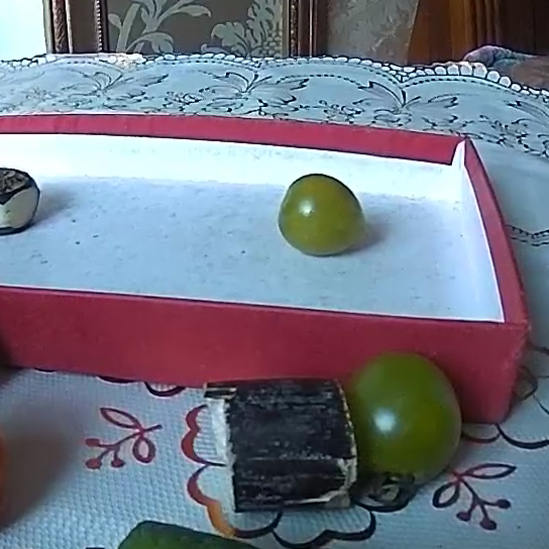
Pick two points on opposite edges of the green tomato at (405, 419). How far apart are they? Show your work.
Real span ≈ 3.5 cm
Endpoints: (393, 353), (418, 487)
Apparent span = √((418 - 393)² + (487 - 353)²) = 136 px
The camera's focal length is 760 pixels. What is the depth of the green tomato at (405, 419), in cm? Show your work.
Depth = focal length · real span / apparent span = 760 · 3.5 / 136 = 19.6 cm
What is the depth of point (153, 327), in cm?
21.8
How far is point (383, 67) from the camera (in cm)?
58.2
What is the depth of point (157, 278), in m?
0.29
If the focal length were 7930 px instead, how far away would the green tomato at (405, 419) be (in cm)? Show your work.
Depth = focal length · real span / apparent span = 7930 · 3.5 / 136 = 204.1 cm
